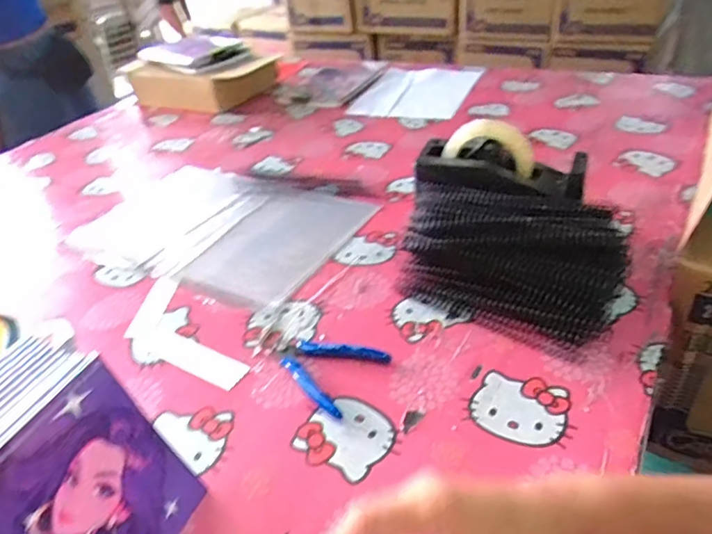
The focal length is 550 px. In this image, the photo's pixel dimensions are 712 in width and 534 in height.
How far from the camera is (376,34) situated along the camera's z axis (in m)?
2.212

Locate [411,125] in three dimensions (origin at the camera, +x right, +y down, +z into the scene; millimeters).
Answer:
(104, -263, 1024)

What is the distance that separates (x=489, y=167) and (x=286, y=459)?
1.293 ft

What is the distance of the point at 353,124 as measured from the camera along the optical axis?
1.066 metres

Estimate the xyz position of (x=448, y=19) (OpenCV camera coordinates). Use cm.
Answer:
(35.9, -96.5, 214.1)

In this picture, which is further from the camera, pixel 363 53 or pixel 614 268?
pixel 363 53

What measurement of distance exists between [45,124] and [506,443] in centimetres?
192.9

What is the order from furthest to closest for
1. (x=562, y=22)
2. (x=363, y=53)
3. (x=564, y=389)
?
(x=363, y=53) > (x=562, y=22) > (x=564, y=389)

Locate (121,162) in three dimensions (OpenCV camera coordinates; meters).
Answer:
(-0.445, -0.198, 1.042)

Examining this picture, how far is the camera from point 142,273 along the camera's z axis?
697 millimetres

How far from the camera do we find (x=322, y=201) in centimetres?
80.0

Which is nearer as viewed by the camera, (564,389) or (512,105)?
(564,389)

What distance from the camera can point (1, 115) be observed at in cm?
176.6

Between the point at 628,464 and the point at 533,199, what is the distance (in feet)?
0.951

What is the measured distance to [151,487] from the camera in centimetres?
40.4

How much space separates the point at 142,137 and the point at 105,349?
668mm

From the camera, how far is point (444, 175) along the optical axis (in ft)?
2.142

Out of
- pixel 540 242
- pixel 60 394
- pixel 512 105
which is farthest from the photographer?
pixel 512 105

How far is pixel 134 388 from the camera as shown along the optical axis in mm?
537

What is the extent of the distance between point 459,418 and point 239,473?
0.191 m

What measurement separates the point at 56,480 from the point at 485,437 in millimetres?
316

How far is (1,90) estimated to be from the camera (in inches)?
67.65

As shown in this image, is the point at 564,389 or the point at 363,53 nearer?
the point at 564,389
